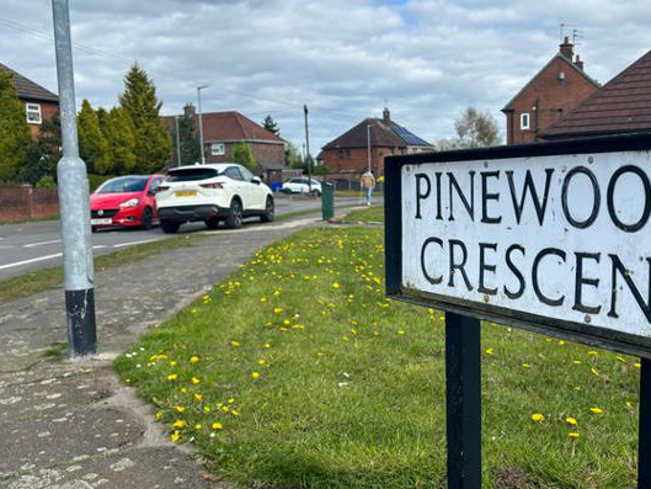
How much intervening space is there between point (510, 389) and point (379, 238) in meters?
8.88

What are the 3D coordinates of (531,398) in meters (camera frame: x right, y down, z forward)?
(1.24, 0.93, 3.89)

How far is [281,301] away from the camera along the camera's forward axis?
680 cm

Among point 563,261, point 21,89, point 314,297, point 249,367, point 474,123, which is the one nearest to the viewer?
point 563,261

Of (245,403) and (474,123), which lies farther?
(474,123)

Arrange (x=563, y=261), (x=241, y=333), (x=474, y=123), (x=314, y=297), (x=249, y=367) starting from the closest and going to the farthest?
(x=563, y=261)
(x=249, y=367)
(x=241, y=333)
(x=314, y=297)
(x=474, y=123)

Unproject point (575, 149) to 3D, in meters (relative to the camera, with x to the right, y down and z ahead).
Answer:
(0.59, -0.22, 1.51)

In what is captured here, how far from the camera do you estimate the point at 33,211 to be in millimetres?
25308

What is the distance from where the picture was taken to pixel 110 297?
7.65 metres

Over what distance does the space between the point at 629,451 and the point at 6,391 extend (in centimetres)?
383

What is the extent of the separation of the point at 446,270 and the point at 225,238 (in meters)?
12.3

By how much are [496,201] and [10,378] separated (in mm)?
4138

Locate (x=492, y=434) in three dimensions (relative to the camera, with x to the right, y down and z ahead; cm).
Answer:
(86, 98, 334)

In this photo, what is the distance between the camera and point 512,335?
550 cm

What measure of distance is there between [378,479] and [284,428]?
730 mm

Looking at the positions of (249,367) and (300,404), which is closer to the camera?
(300,404)

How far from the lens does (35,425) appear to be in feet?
12.7

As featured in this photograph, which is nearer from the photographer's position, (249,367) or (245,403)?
(245,403)

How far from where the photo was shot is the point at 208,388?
4.21 metres

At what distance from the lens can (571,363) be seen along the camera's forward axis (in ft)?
15.1

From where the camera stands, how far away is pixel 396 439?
3.26 metres

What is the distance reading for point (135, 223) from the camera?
17837 mm

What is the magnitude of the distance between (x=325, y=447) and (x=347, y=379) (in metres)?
1.10
